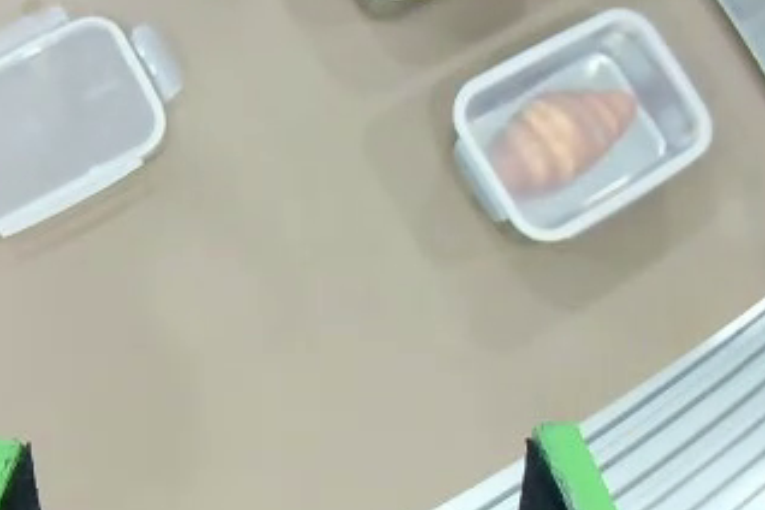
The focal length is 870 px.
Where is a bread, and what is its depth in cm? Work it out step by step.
Location: (561, 133)
Endpoints: (535, 98), (589, 166)
Span in the image = sqrt((589 - 535)^2 + (166 - 98)^2) = 87 px
Real span: about 6.6 cm
Distance from the camera = focal length * real span / span in the image = 870 * 6.6 / 87 = 66.0 cm
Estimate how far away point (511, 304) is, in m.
0.646
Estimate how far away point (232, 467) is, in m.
0.613
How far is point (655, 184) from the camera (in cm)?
61.1
